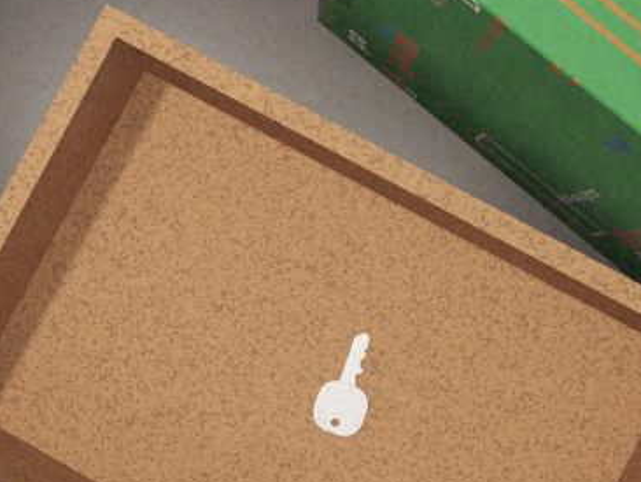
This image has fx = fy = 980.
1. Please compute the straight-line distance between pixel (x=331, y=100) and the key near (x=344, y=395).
137mm
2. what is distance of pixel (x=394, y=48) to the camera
403mm
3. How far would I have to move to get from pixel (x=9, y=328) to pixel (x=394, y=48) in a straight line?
221mm
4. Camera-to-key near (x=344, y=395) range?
454mm
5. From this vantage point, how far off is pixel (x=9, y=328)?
455mm
